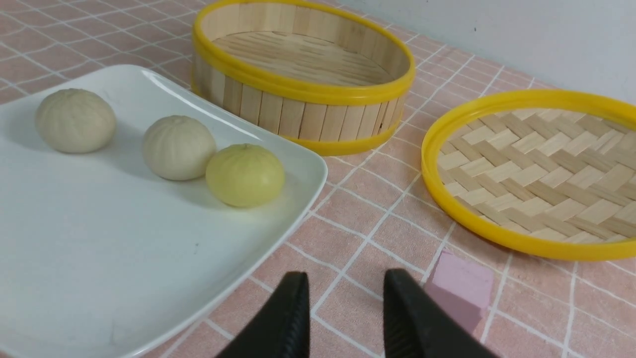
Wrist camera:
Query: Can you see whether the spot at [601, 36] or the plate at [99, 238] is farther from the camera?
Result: the spot at [601, 36]
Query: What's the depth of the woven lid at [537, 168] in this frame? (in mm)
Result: 419 millimetres
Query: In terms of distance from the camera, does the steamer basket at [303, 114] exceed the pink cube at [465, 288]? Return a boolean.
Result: true
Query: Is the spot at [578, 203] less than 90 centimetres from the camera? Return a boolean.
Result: true
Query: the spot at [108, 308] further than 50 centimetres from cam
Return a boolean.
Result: false
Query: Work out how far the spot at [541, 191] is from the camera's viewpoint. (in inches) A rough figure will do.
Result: 16 inches
